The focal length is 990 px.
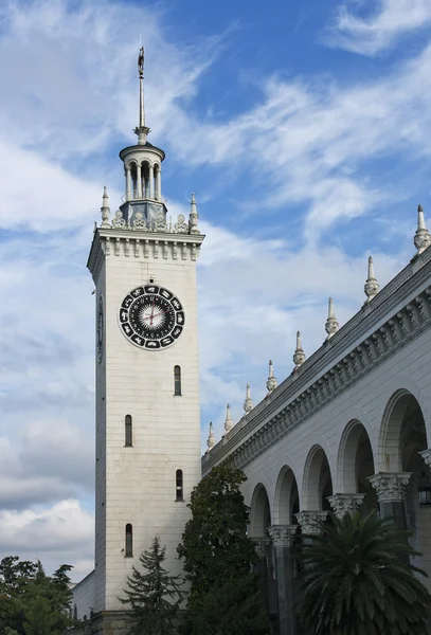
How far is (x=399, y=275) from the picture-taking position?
3356 centimetres

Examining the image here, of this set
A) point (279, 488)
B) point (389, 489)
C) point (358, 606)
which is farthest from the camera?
point (279, 488)

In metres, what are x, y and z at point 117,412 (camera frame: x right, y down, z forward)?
(-5.56, 5.35, 55.62)

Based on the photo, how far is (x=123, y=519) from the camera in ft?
177

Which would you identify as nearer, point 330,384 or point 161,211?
point 330,384

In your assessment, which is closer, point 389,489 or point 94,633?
point 389,489

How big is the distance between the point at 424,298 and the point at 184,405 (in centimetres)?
2820

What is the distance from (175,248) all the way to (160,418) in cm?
1041

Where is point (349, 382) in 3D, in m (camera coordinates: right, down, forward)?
(5.17, 2.51, 37.91)

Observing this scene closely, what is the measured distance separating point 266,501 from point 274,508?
5.07 m

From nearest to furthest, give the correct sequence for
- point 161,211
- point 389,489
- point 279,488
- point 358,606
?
point 358,606 → point 389,489 → point 279,488 → point 161,211

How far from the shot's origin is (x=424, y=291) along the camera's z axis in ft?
99.0

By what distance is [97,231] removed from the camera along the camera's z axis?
191 feet

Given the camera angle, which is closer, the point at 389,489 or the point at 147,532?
the point at 389,489

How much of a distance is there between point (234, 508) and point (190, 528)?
8.28 feet

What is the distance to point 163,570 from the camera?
4838 centimetres

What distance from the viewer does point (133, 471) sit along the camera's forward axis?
54906 mm

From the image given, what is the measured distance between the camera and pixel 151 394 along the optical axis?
185ft

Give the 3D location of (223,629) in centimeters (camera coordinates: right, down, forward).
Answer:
(34, 1270, 4012)

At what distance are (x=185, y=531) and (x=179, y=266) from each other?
1622cm

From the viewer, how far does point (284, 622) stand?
45.1 metres

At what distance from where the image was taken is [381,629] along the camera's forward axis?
28984 mm

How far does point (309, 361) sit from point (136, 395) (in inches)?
654
